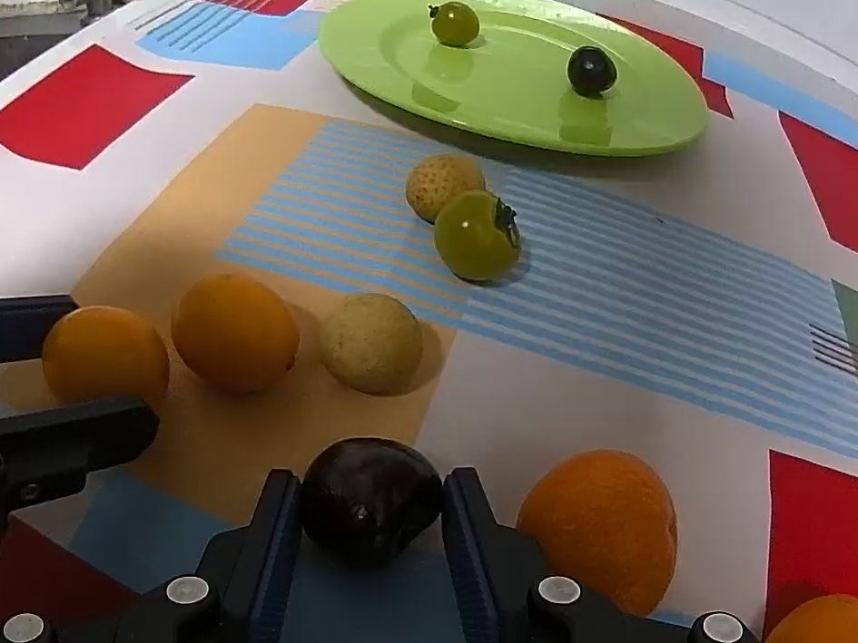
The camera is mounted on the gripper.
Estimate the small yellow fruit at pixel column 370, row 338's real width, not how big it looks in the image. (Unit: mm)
27 millimeters
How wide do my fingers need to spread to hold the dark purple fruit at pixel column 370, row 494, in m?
0.028 meters
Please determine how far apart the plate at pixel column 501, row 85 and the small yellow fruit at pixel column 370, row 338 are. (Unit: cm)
19.4 centimeters
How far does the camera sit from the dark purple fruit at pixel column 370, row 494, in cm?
10.7 centimeters
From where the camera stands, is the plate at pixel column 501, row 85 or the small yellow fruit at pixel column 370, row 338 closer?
the small yellow fruit
